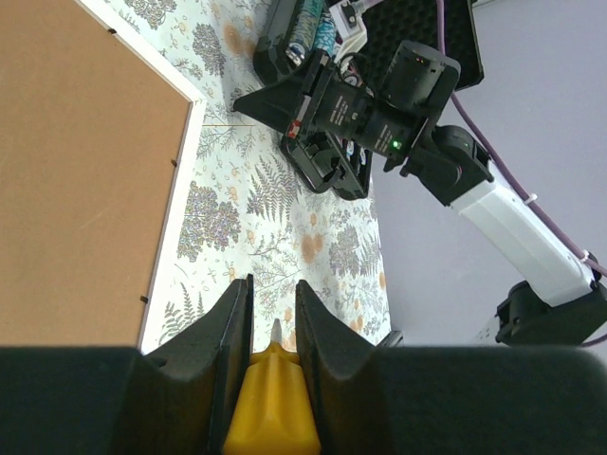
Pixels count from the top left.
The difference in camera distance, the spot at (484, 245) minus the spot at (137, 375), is eighty-nine centimetres.
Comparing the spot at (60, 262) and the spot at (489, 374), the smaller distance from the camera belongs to the spot at (489, 374).
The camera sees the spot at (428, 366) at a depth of three centimetres.
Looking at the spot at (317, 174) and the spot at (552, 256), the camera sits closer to the spot at (552, 256).
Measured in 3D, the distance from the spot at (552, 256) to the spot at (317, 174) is thirty-three centimetres.
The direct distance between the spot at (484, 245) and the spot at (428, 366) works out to ninety-seven centimetres.
